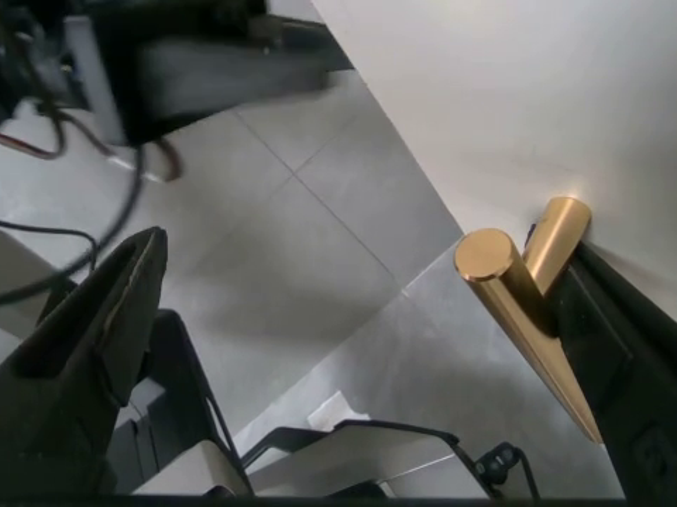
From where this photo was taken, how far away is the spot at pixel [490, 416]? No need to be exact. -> roughly 0.74 metres
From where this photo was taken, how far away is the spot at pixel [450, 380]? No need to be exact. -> roughly 0.81 metres
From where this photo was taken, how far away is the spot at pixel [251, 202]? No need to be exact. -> roughly 0.66 metres
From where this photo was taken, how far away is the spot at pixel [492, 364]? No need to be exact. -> roughly 0.78 metres
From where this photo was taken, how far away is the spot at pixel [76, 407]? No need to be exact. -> roughly 0.07 metres
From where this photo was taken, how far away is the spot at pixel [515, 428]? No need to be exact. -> roughly 0.71 metres
